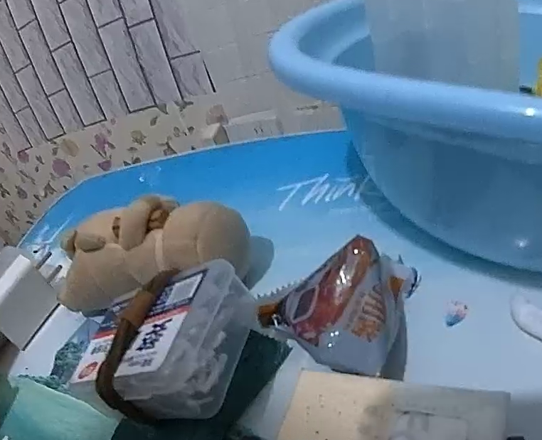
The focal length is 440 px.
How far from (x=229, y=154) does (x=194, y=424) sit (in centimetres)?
22.2

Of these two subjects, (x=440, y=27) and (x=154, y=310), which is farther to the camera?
(x=154, y=310)

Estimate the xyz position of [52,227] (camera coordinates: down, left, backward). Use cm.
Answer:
(-0.5, 20.1, -36.6)

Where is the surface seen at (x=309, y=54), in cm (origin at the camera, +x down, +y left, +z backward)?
(-7.6, -1.3, -19.0)

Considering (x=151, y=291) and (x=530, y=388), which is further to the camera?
(x=151, y=291)

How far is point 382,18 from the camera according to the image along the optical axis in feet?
0.509

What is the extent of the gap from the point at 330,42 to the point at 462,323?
0.514ft

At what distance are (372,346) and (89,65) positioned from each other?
0.922 metres

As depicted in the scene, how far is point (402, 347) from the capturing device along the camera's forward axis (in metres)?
0.151

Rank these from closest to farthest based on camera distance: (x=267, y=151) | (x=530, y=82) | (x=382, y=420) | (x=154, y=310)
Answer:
(x=382, y=420) < (x=154, y=310) < (x=530, y=82) < (x=267, y=151)

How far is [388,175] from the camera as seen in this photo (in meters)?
0.171

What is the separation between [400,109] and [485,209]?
0.057 meters

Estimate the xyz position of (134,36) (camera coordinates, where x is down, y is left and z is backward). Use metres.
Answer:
(-0.366, 0.280, -0.779)

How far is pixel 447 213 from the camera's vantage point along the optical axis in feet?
0.504

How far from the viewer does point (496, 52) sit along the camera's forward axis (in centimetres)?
13.1

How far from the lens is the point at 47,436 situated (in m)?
0.178

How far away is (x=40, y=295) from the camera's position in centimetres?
24.8

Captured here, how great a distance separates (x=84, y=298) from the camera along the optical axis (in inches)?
8.51

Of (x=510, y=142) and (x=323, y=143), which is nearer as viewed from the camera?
(x=510, y=142)

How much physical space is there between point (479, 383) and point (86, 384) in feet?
0.484

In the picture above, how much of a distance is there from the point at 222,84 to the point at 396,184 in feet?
2.285

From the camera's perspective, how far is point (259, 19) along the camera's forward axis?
70.2cm

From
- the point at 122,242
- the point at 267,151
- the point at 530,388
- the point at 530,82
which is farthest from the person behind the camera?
the point at 267,151
